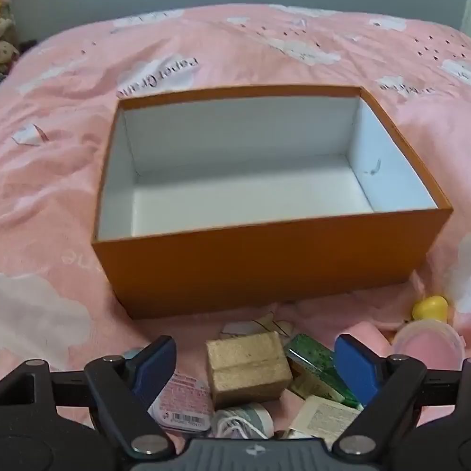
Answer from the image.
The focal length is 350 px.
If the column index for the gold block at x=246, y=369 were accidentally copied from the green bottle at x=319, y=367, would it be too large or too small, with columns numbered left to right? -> Too large
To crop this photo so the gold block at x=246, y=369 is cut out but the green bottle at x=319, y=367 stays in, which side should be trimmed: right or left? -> Left
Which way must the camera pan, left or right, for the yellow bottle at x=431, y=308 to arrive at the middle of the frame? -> Right
